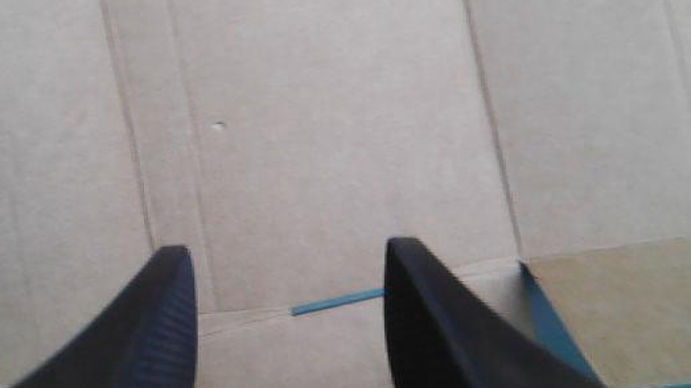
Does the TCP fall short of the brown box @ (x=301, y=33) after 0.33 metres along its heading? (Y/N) N
